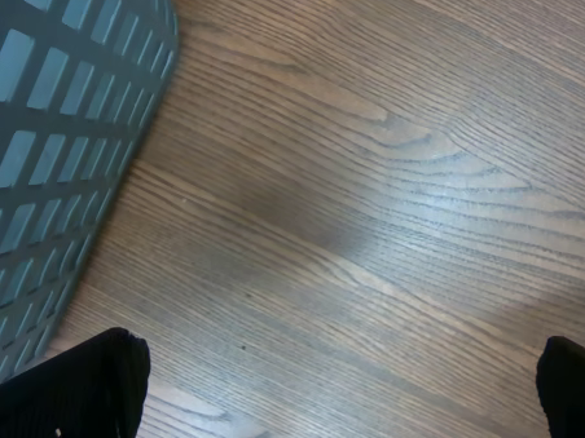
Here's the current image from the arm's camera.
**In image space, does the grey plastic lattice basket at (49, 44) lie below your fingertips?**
no

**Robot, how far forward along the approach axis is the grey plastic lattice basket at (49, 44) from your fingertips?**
about 0.107 metres

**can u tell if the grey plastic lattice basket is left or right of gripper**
left

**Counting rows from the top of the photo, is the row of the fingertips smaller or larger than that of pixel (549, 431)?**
smaller

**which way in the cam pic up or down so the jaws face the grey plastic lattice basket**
up

